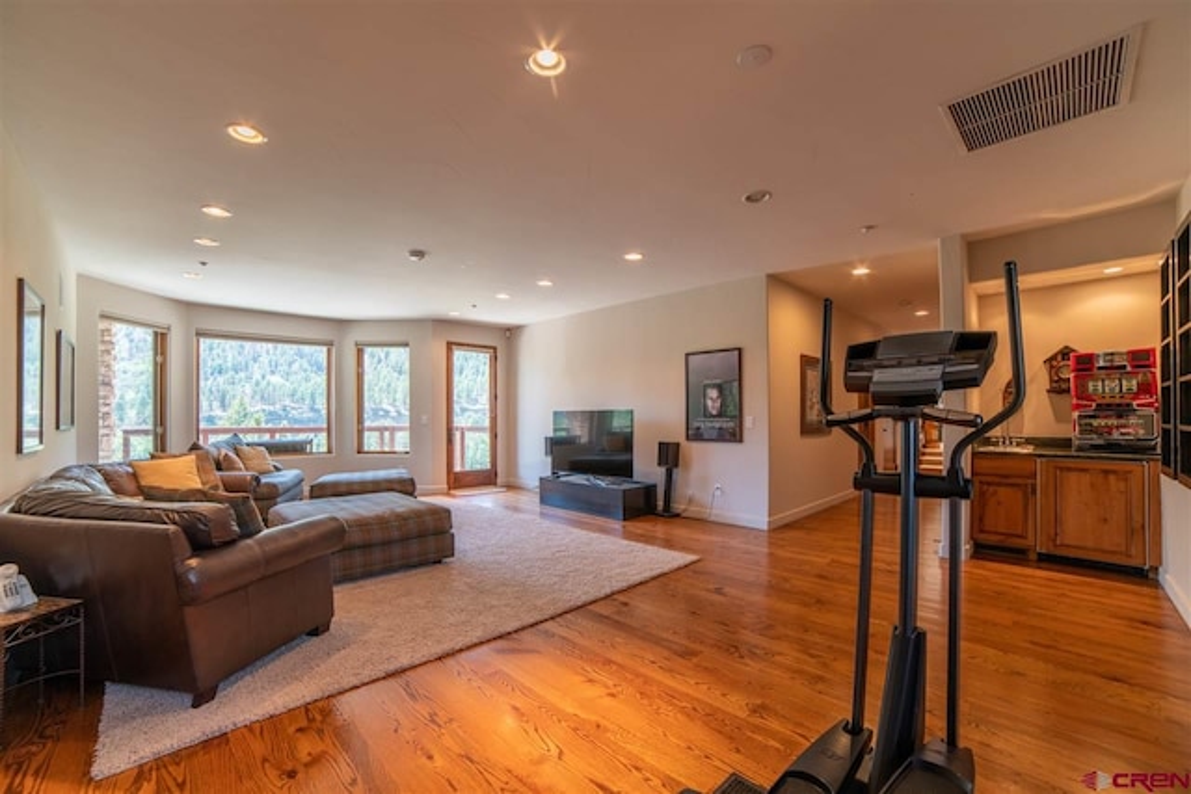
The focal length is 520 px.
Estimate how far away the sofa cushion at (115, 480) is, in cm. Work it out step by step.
Opposite edges: (94, 466), (141, 495)
Real span ≈ 42.5 cm
Span in the image = √((141 - 94)² + (495 - 466)²) = 55 px
Distance from the camera = focal length · real span / span in the image = 520 · 42.5 / 55 = 401.8 cm
